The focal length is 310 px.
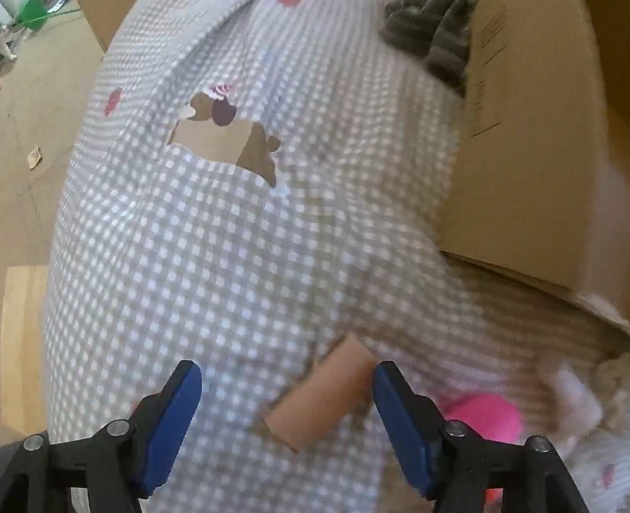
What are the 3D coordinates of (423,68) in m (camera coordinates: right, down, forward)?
(0.080, -0.136, 0.189)

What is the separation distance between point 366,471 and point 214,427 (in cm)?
7.1

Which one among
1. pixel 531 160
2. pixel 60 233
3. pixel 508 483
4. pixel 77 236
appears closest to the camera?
pixel 508 483

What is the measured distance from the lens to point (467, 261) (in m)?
0.144

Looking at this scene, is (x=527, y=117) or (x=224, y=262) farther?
(x=224, y=262)

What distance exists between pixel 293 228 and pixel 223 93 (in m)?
0.090

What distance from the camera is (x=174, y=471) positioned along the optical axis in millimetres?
100

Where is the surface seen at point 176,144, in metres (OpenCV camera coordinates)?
(-0.069, -0.059, 0.142)

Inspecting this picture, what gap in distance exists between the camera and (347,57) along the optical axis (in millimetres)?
183

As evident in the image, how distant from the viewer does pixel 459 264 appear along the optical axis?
0.143m

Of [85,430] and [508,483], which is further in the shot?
[85,430]

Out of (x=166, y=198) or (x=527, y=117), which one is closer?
(x=527, y=117)

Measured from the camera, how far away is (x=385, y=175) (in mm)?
158

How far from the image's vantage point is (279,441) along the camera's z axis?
115 millimetres

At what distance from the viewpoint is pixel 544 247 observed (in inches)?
3.02

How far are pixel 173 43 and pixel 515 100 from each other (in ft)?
0.703

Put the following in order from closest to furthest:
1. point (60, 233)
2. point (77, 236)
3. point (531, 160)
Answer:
point (531, 160) → point (77, 236) → point (60, 233)

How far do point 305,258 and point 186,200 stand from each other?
0.199ft

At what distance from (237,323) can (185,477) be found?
2.87 inches

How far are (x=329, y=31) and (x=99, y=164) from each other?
17.9cm

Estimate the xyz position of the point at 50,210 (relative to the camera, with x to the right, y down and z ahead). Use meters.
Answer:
(-0.732, -0.149, 0.643)

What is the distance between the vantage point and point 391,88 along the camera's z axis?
0.573 ft

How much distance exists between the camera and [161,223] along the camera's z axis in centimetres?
13.2
